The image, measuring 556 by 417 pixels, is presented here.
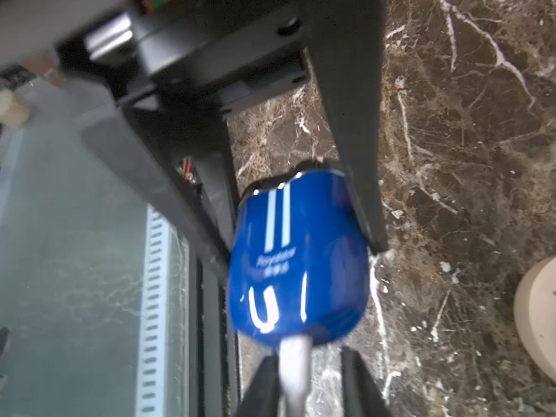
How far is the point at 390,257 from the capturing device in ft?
0.823

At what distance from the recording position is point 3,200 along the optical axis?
1.842 ft

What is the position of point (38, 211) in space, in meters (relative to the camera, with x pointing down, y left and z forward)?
(0.005, 0.399, 0.508)

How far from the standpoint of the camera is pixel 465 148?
0.252m

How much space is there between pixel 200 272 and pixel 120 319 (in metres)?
0.122

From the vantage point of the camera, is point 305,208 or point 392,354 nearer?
point 305,208

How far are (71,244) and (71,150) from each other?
17.6 cm

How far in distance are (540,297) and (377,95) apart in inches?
8.31

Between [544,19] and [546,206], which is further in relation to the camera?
[544,19]

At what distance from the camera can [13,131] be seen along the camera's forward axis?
2.071ft

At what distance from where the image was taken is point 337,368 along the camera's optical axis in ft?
0.794

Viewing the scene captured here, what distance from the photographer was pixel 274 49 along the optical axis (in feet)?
0.291

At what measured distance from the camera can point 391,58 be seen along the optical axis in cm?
31.8

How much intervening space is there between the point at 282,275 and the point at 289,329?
15 mm

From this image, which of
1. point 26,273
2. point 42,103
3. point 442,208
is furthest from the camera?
point 42,103

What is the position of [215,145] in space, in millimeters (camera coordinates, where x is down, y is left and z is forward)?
(-29, 29, 137)

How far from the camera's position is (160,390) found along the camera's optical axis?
30.9cm

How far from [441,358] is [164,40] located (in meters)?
0.268

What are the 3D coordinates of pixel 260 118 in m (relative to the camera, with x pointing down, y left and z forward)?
(-0.114, 0.022, 0.375)

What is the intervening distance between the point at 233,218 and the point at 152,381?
0.281 m

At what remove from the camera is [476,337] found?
0.203m

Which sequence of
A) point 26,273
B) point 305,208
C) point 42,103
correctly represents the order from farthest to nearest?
1. point 42,103
2. point 26,273
3. point 305,208

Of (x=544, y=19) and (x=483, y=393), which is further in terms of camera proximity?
(x=544, y=19)
